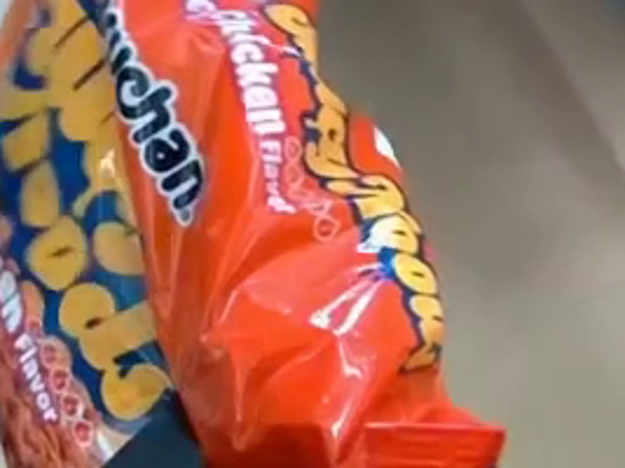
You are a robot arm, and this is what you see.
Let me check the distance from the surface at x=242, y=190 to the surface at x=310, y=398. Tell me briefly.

Just about 2.7cm.

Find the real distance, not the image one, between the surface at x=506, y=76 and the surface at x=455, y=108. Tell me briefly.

Somewhere around 1.0cm.

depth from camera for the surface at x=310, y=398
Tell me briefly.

I'd say 7.8cm.

